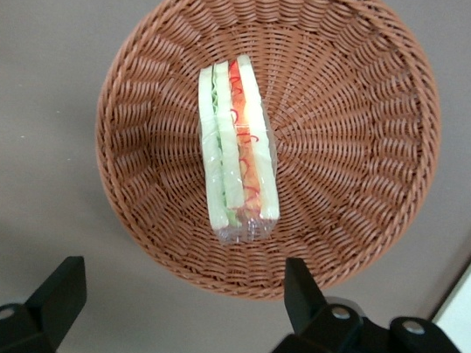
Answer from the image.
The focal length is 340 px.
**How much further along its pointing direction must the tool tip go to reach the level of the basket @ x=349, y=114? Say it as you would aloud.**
Seven inches

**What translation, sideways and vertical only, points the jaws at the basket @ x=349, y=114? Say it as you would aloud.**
Six inches to the right; two inches up

